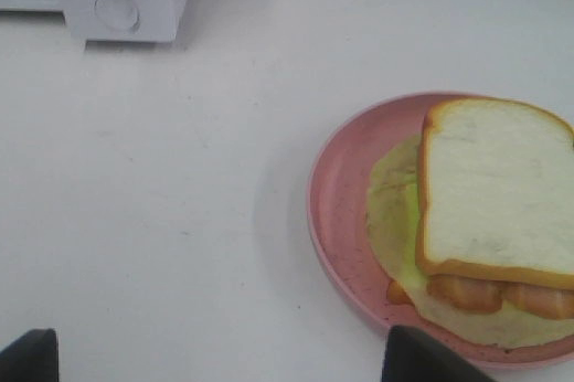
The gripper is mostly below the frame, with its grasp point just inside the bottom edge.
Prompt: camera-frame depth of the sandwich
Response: 33.9 cm

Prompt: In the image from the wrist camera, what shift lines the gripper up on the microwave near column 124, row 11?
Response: left by 7.0 cm, up by 7.4 cm

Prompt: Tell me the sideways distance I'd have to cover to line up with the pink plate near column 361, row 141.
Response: right by 11.5 cm

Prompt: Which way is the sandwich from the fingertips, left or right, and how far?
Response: right by 15.6 cm

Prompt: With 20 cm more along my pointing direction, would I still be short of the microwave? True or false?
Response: true

